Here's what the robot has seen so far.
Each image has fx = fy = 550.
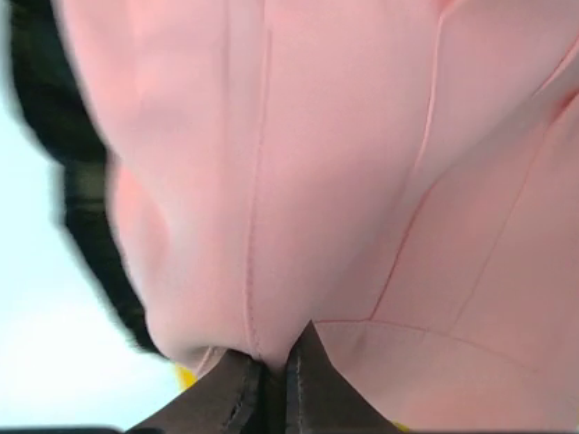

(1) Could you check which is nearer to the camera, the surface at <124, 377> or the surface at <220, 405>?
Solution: the surface at <220, 405>
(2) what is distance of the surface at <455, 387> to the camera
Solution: 6.8 inches
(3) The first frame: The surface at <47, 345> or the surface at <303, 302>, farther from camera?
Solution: the surface at <47, 345>
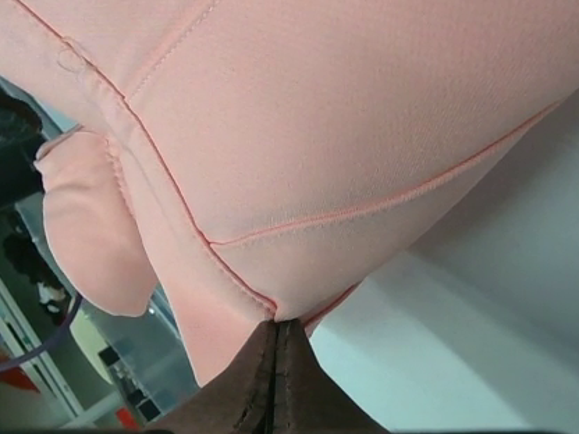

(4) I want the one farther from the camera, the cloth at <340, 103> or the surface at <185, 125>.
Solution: the surface at <185, 125>
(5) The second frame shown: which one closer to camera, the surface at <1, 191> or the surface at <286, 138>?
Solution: the surface at <286, 138>
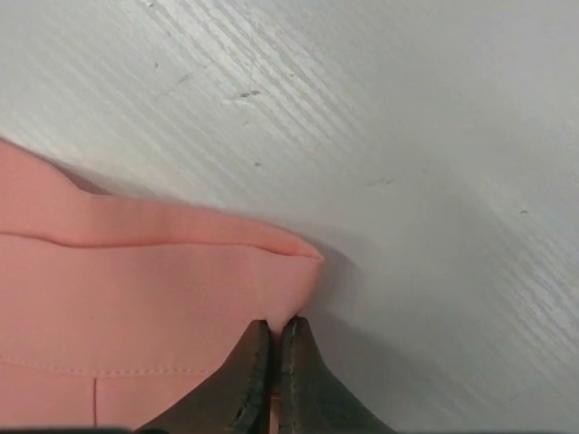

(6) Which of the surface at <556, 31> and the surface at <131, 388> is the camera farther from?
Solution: the surface at <131, 388>
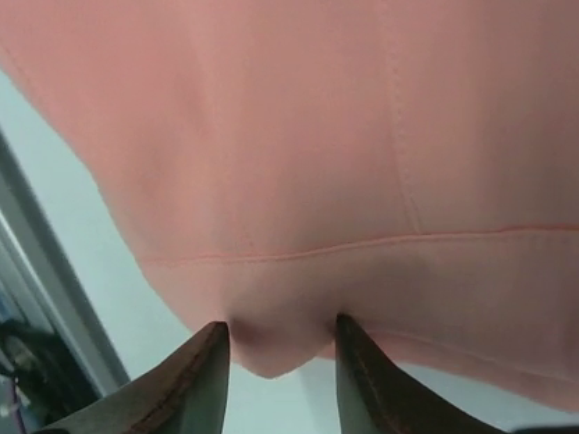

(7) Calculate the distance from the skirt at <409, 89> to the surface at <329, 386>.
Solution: 4.4 inches
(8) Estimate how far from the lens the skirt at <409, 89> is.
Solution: 4.3 inches
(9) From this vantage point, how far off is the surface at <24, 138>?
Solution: 8.5 inches
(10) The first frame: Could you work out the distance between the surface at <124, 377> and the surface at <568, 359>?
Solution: 9.9 inches
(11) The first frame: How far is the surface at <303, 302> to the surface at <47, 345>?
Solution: 10.9 inches
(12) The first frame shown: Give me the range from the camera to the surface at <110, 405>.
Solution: 13.1 inches
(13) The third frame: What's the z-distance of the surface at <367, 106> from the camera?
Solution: 5.6 inches
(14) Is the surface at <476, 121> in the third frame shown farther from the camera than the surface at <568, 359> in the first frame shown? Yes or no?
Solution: no
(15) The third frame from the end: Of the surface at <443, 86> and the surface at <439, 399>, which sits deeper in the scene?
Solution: the surface at <439, 399>
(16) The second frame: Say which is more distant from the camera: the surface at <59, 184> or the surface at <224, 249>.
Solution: the surface at <59, 184>
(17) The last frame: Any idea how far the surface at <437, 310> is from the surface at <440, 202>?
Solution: 1.2 inches
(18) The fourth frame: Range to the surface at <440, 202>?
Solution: 4.6 inches
